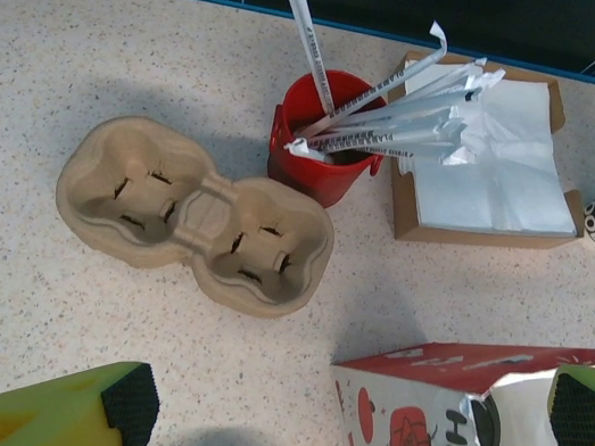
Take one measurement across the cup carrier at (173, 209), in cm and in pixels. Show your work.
Real span ~ 21.5 cm
Edge pixels: (69, 158), (320, 281)
Span in the image = sqrt((320 - 69)**2 + (281 - 158)**2) = 280 px
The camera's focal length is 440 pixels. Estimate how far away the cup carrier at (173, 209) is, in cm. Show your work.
Depth = focal length * real span / span in the image = 440 * 21.5 / 280 = 33.8 cm
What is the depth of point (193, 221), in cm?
34.7
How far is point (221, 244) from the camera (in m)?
0.37
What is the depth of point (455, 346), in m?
0.38
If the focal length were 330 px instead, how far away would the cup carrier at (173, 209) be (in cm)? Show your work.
Depth = focal length * real span / span in the image = 330 * 21.5 / 280 = 25.3 cm
